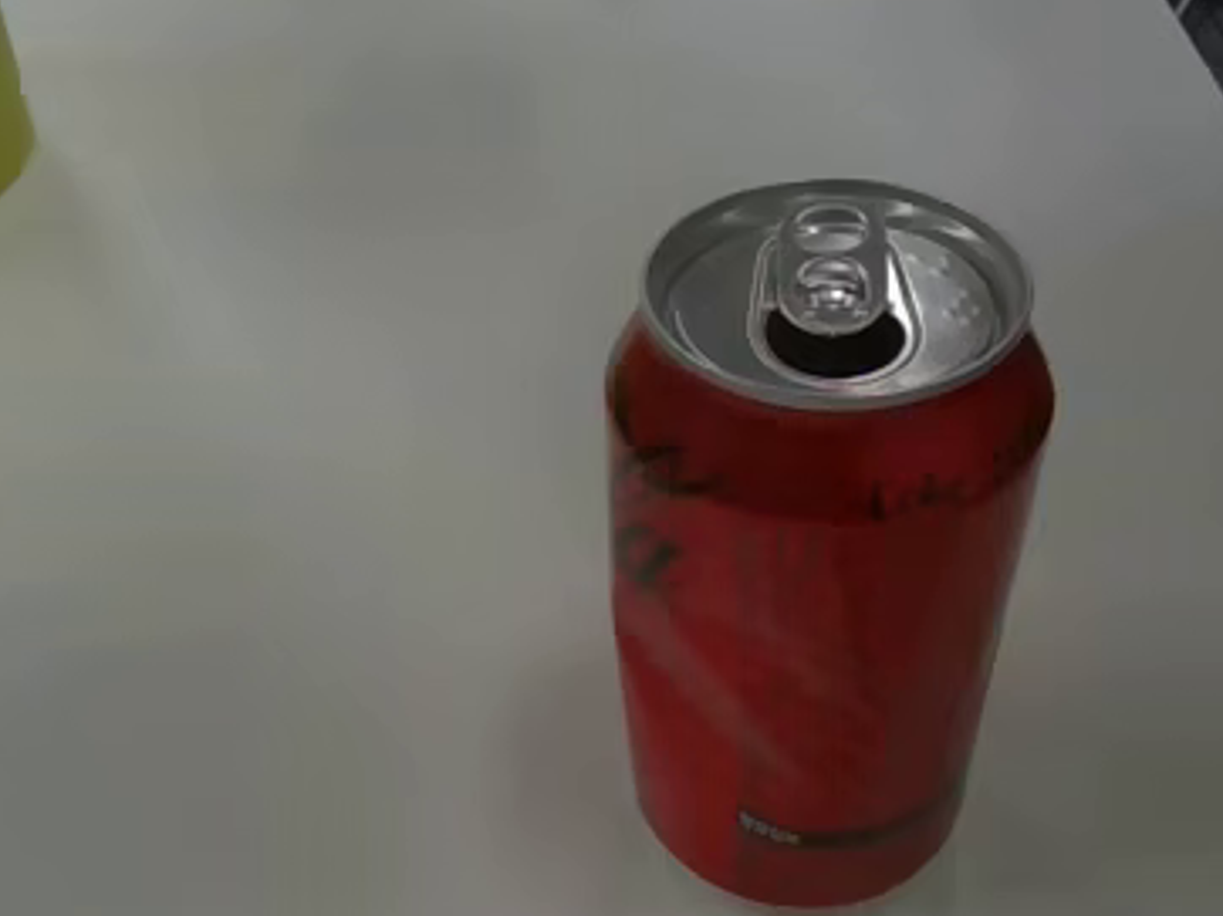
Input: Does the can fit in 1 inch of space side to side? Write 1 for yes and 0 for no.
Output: 0
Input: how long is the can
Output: ~5.1 inches.
